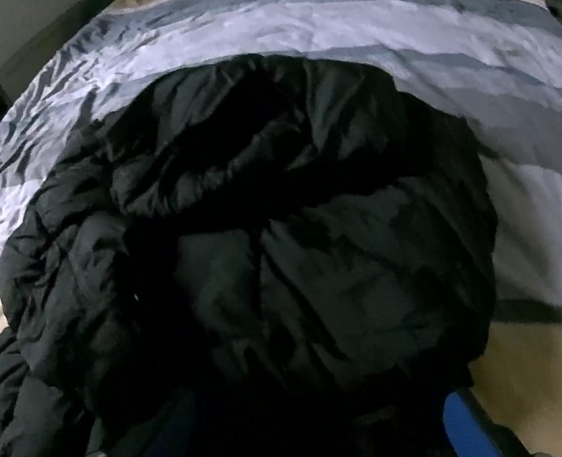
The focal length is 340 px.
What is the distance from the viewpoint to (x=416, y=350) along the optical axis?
0.17 metres

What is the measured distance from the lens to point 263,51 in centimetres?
56.8

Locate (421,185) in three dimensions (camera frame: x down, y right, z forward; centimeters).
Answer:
(-3.3, 9.7, 22.2)

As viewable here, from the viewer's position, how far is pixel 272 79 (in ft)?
1.00

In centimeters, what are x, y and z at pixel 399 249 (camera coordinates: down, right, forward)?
(1.1, 7.3, 20.0)

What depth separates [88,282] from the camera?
205mm

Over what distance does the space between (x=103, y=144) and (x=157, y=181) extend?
156 mm

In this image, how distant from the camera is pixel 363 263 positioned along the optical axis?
0.20m

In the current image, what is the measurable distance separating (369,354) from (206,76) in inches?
12.02

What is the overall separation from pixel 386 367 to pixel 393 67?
457 millimetres

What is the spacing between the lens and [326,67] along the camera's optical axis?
12.14 inches

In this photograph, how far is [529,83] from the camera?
0.41m

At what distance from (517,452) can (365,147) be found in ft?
0.72

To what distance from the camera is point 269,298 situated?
197 millimetres

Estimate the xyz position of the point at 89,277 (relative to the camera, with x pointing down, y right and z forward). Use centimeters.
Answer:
(2.7, -13.4, 20.7)

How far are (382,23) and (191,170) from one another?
55.4cm

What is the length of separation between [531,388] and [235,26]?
82.4 centimetres

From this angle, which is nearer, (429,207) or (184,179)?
(429,207)

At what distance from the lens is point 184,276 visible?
0.22 m

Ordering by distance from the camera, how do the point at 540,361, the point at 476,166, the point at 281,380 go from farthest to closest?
the point at 476,166, the point at 540,361, the point at 281,380

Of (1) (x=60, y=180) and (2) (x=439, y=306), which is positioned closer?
(2) (x=439, y=306)

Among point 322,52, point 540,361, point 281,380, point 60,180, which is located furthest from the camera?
point 322,52

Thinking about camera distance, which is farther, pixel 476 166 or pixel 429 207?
pixel 476 166
